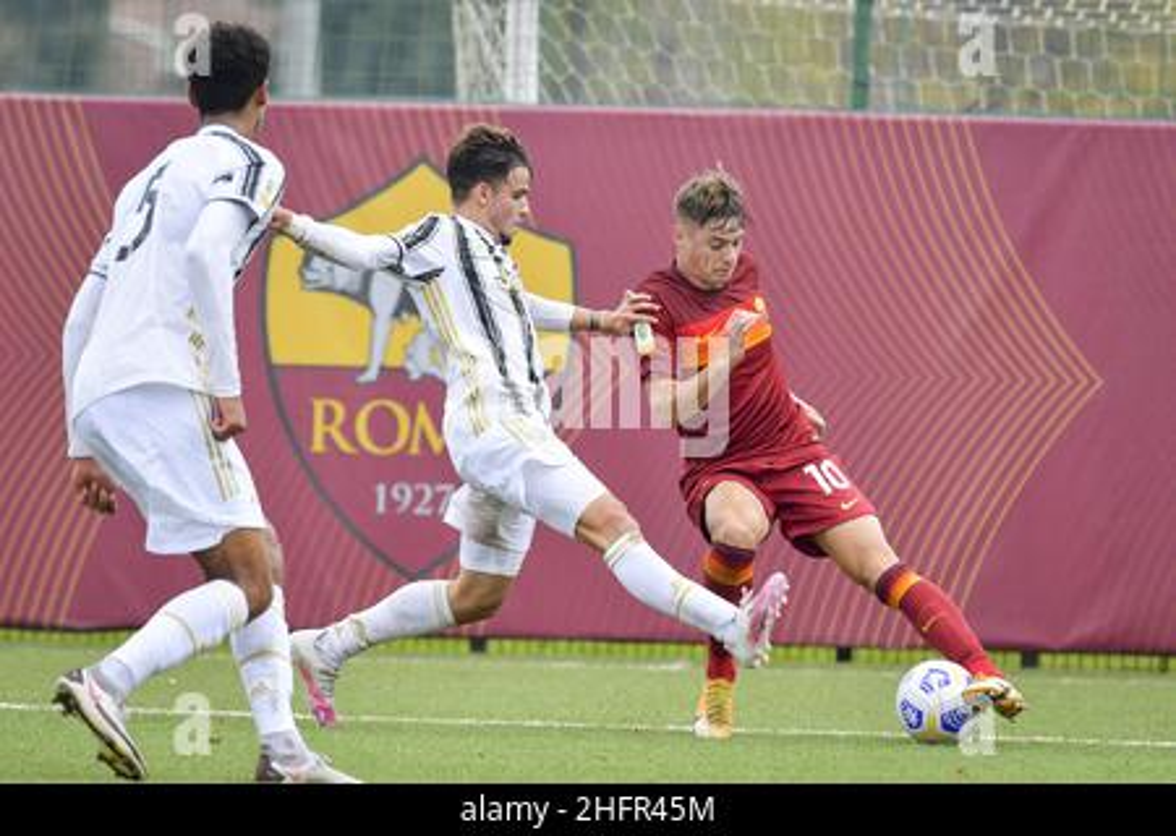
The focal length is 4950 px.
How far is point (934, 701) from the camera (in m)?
14.805
